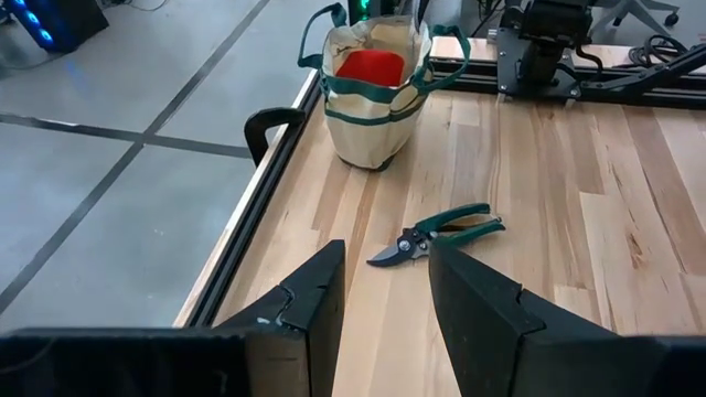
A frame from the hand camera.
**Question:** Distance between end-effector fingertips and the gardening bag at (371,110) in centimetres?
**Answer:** 34.4 cm

